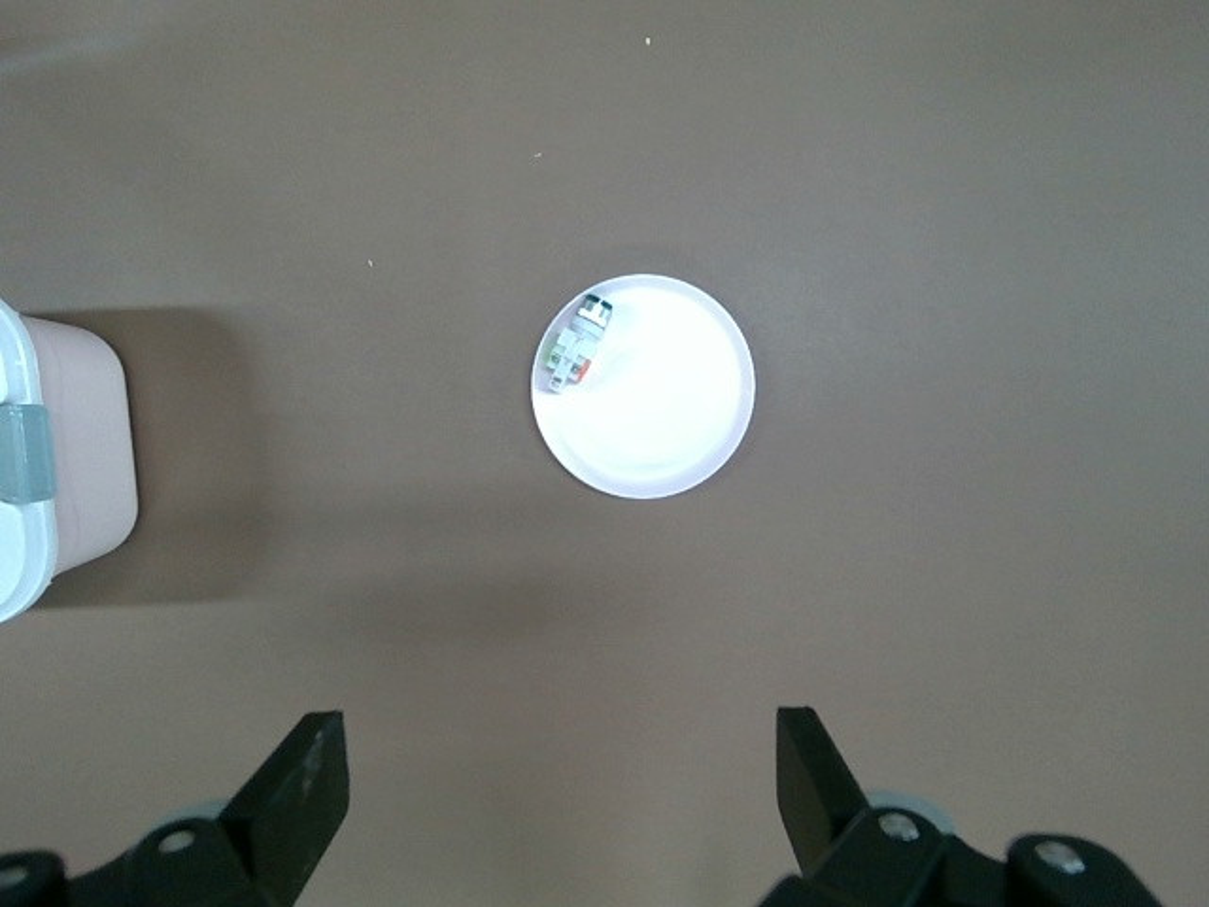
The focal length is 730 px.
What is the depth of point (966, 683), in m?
0.64
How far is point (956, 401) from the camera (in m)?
0.62
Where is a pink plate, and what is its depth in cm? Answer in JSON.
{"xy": [662, 407], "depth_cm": 62.0}
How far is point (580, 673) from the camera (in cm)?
64.3
